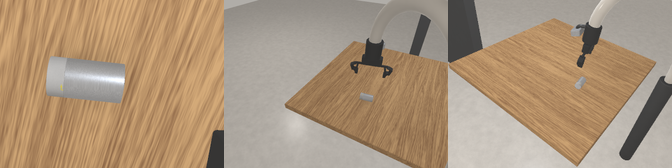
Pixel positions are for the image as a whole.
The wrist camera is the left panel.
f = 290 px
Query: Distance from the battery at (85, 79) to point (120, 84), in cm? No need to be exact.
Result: 3 cm
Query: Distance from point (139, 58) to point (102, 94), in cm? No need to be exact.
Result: 5 cm
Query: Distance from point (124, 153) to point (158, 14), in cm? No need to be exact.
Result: 13 cm
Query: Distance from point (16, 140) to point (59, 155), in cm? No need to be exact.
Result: 4 cm
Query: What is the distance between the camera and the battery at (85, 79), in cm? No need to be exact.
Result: Maybe 22 cm.
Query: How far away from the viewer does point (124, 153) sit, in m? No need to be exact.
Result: That's 0.27 m.
